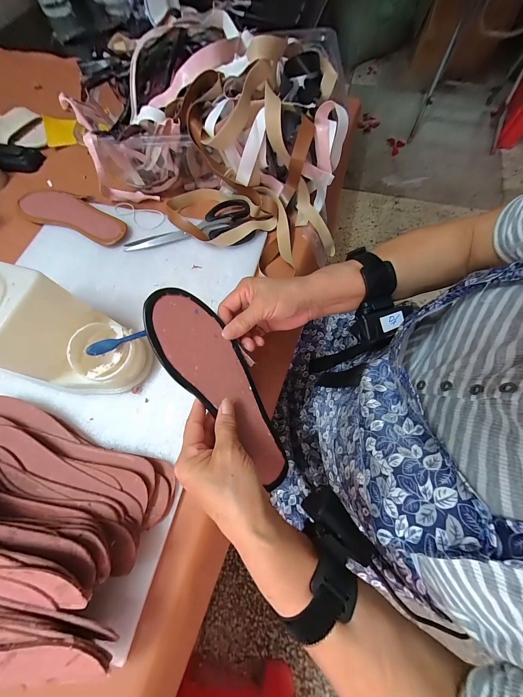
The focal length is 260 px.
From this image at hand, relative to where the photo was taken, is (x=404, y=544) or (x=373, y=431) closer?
(x=404, y=544)

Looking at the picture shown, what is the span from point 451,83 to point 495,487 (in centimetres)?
219.7

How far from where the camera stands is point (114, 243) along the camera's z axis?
0.40 m

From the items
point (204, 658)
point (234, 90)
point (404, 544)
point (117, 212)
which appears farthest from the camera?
point (204, 658)

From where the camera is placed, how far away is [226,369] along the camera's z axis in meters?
0.28

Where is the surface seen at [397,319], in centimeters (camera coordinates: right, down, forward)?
(15.9, -3.4, 30.0)

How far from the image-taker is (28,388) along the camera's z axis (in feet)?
1.07

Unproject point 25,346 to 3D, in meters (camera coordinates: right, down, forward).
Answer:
(-0.233, -0.002, 0.254)

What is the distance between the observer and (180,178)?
0.41 metres

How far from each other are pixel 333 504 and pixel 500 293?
22.9cm

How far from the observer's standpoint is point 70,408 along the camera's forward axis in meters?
0.32

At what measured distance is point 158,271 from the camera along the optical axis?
384mm

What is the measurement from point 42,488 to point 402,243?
0.46m

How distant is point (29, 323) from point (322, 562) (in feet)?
1.12

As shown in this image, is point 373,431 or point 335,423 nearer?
point 373,431

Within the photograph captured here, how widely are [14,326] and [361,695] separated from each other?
0.39m

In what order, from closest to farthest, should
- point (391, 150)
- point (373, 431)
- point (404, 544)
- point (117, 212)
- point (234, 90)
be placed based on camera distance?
point (404, 544) < point (373, 431) < point (234, 90) < point (117, 212) < point (391, 150)

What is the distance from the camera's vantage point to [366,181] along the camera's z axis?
1.32 m

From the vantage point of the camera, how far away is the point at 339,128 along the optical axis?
0.33 metres

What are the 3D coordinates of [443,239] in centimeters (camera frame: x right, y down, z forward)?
(19.8, -11.9, 28.0)

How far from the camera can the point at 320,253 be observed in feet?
1.38

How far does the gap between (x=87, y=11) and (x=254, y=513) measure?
1.37 metres
